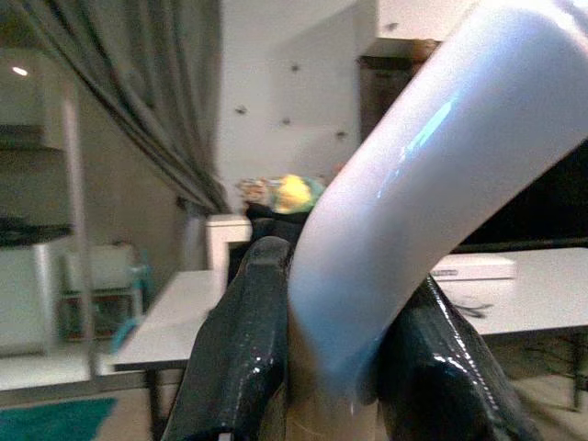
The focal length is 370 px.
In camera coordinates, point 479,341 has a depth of 61 mm.
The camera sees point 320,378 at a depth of 65 mm.
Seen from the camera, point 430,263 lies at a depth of 64 mm.
